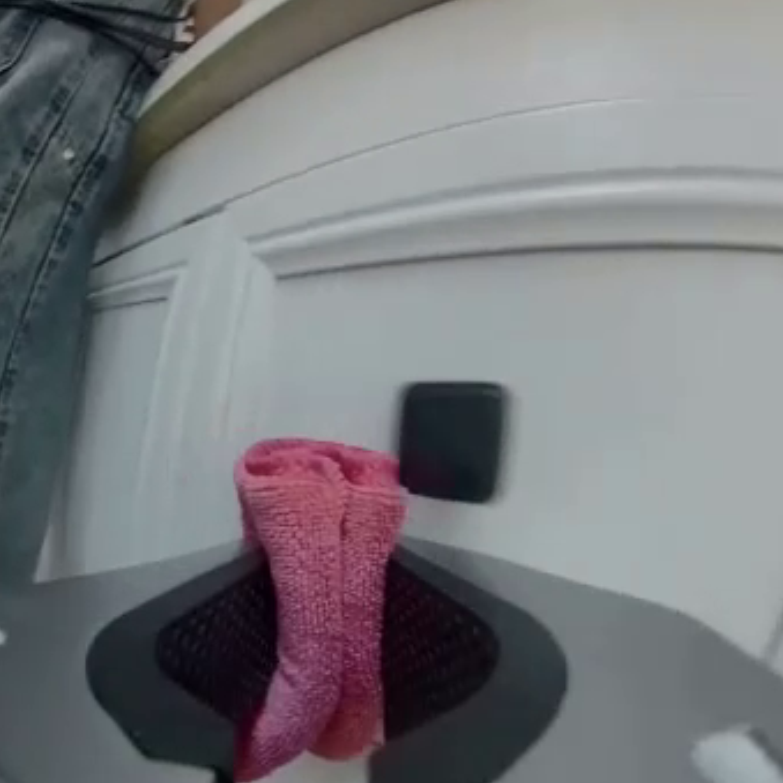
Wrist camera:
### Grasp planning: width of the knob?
2.8 cm

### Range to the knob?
8.4 cm

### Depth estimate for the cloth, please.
7.9 cm

